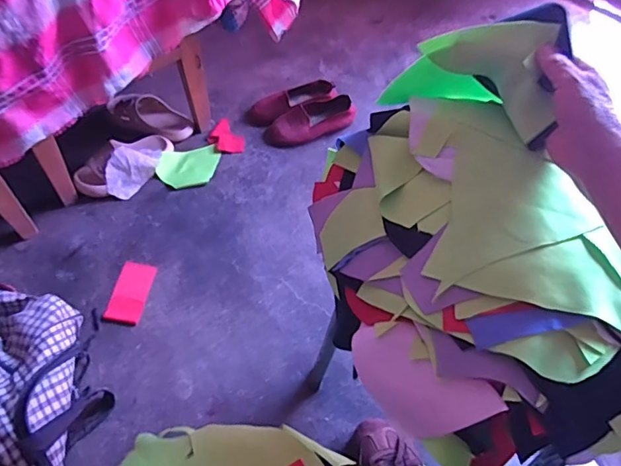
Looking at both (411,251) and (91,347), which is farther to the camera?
(91,347)

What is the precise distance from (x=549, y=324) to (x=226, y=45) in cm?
119.2

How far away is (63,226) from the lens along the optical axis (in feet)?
3.295

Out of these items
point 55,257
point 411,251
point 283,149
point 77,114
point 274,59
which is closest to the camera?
point 411,251

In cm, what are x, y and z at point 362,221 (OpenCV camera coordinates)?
(5.2, -1.2, 51.1)

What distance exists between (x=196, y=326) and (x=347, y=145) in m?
0.496

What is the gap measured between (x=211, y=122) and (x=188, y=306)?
1.594 feet

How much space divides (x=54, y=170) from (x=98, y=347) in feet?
1.153

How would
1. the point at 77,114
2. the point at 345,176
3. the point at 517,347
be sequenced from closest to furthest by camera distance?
1. the point at 517,347
2. the point at 345,176
3. the point at 77,114

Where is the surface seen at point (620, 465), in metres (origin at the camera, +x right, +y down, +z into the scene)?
(0.491, 0.368, 0.798)

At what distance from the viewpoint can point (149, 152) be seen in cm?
108.3

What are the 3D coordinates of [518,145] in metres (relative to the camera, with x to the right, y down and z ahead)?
(0.197, -0.082, 0.477)

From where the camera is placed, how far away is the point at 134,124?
1127 mm

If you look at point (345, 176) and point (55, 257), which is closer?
point (345, 176)

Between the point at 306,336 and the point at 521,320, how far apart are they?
539 millimetres

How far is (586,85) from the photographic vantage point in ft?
1.313

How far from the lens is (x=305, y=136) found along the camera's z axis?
116.1cm

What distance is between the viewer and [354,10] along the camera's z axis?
1.545 meters

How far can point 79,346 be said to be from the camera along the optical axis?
83.9 cm

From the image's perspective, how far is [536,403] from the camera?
0.401 meters

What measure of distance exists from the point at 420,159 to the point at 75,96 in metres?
0.559

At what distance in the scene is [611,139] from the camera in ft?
1.247

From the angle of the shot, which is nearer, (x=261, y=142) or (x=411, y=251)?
(x=411, y=251)
